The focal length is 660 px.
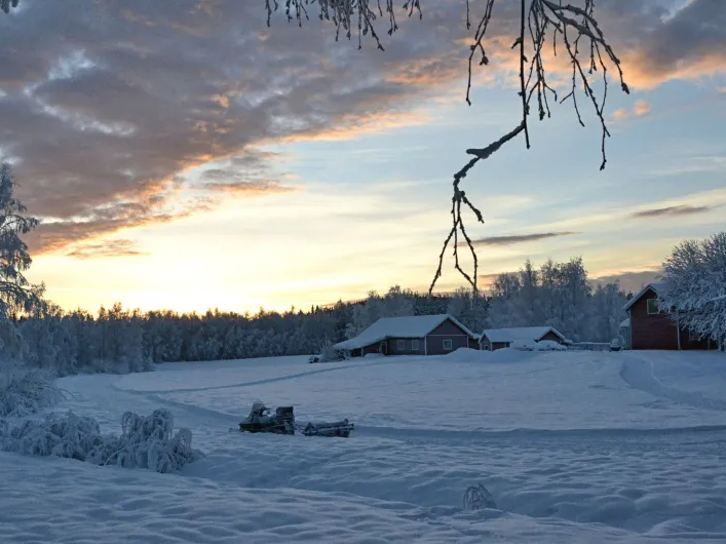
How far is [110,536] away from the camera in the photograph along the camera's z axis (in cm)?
720

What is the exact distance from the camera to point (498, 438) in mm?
16616

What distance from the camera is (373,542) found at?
23.6 feet

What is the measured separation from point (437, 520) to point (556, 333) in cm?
7236

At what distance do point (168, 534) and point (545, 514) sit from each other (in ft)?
16.5

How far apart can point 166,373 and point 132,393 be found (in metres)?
29.3

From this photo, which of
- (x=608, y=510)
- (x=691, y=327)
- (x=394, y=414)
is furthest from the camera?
(x=691, y=327)

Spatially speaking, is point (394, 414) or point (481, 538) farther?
point (394, 414)

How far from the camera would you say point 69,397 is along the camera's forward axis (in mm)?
32342

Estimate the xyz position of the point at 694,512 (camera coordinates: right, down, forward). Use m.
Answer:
(4.30, 3.13, 8.70)

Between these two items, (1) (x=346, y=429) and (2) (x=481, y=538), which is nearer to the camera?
(2) (x=481, y=538)

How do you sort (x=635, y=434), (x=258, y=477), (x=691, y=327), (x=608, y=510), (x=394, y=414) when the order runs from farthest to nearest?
(x=691, y=327) → (x=394, y=414) → (x=635, y=434) → (x=258, y=477) → (x=608, y=510)

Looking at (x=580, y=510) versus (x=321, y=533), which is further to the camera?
(x=580, y=510)

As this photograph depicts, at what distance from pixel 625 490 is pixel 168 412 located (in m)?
9.45

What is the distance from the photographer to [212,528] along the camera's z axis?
25.2 ft

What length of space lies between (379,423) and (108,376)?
180ft

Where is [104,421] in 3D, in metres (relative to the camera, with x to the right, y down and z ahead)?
(-8.55, 4.94, 21.43)

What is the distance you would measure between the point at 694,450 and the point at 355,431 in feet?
28.3

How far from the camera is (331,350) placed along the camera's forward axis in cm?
7067

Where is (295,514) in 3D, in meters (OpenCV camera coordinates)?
(-0.87, 3.11, 8.40)

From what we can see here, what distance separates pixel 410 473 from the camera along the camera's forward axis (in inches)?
453

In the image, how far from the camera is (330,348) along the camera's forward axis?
7173 cm

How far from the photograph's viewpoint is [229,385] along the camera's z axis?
39829 mm
